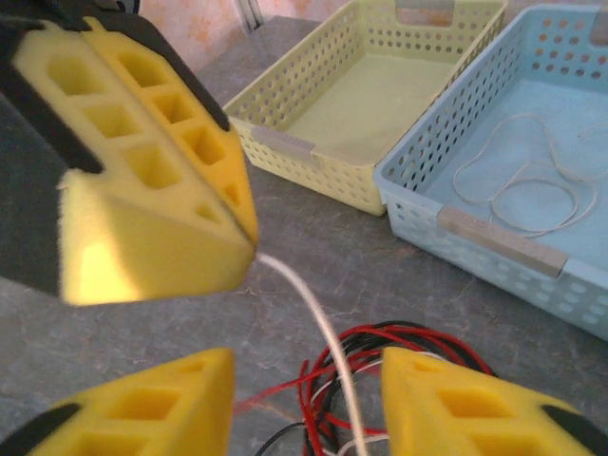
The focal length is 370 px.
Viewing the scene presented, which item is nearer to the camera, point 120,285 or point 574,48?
point 120,285

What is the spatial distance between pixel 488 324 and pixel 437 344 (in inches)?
1.70

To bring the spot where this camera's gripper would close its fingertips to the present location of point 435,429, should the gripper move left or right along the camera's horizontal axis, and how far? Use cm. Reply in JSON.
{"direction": "right", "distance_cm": 2.0}

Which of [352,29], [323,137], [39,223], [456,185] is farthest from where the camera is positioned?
[352,29]

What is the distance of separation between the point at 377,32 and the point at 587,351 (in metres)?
0.465

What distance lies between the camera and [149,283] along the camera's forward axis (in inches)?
3.07

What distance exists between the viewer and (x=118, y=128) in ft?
0.263

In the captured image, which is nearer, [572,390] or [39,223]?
[39,223]

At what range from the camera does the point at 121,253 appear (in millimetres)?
71

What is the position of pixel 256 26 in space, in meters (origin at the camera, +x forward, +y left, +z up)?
(0.798, 0.110, 0.430)

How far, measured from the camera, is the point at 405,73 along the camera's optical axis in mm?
509

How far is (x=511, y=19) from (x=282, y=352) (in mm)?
489

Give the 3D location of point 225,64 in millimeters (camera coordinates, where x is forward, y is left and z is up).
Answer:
(679, 151, 295)

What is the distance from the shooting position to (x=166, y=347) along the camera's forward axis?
0.343m

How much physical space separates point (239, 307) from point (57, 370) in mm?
191

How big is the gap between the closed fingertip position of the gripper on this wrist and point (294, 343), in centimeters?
23.0

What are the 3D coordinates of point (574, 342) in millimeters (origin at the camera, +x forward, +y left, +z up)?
(260, -188, -83)

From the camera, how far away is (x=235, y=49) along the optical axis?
2.315ft

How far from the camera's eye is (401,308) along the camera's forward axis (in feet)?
1.011

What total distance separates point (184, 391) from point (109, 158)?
1.81 inches

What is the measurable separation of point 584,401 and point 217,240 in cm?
27.7

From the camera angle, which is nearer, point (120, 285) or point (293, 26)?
point (120, 285)

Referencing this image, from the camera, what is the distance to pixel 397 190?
0.913 ft

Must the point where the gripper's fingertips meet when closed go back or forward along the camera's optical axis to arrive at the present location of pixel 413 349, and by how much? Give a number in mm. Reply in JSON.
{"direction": "forward", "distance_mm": 179}

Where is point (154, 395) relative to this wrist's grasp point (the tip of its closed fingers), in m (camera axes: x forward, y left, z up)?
(-0.022, 0.030, 0.002)

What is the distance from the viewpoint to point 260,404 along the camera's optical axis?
28.9 centimetres

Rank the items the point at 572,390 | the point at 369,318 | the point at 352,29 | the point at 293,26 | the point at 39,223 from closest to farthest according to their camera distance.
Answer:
the point at 39,223 → the point at 572,390 → the point at 369,318 → the point at 352,29 → the point at 293,26
